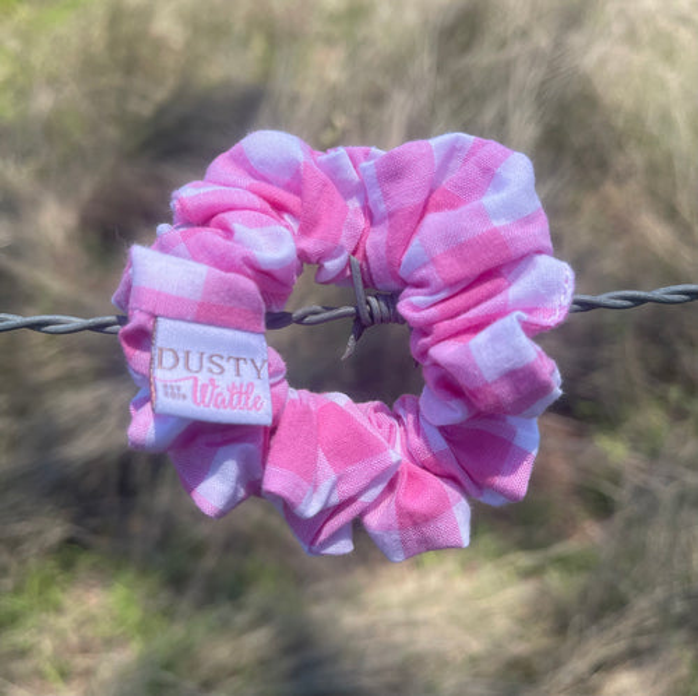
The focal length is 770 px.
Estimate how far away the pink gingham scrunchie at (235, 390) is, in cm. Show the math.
Edges: (113, 298), (573, 298)
Physical span ≈ 11.5 cm
Span in pixels = 573 − 113 = 460 px
Distance = focal length × physical span ÷ span in pixels = 770 × 11.5 ÷ 460 = 19.2 cm
